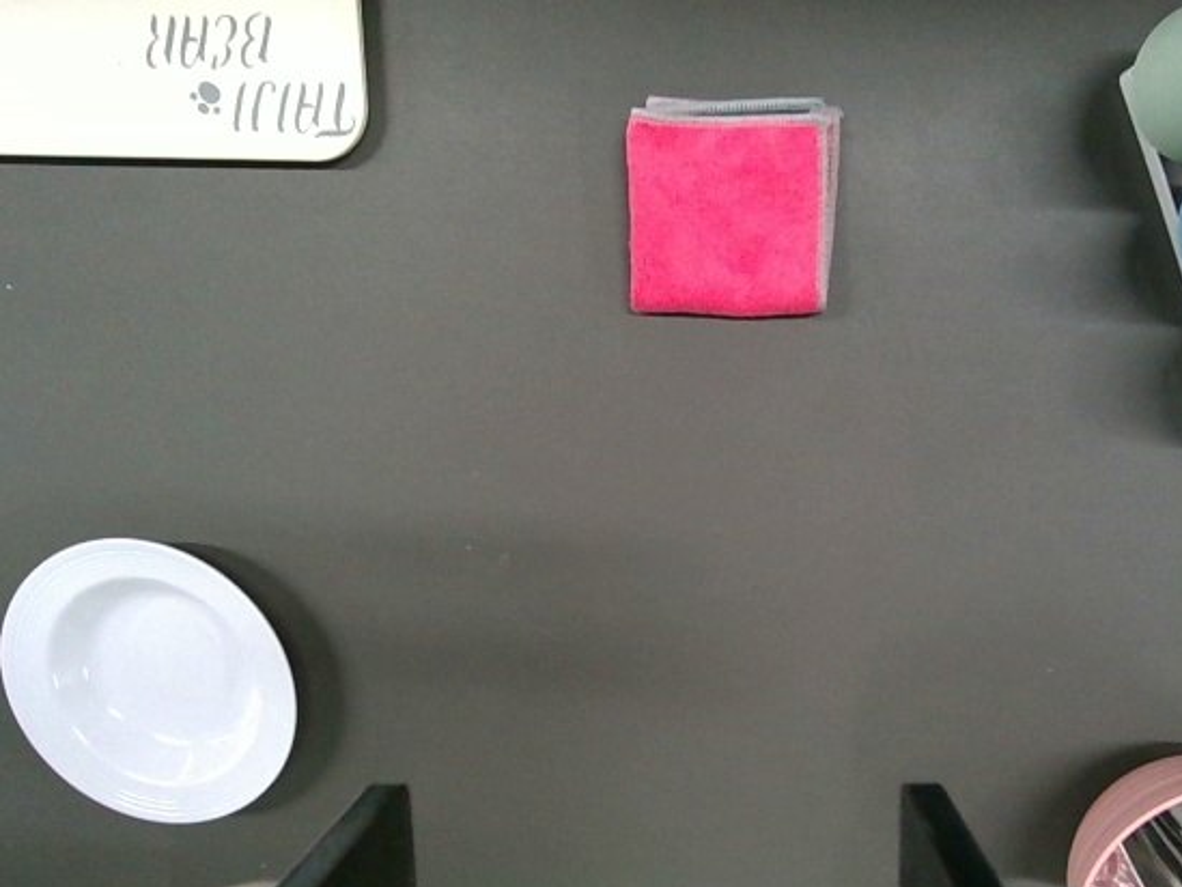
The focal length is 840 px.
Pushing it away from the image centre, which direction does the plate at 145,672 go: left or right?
left
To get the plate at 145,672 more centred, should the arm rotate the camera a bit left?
yes
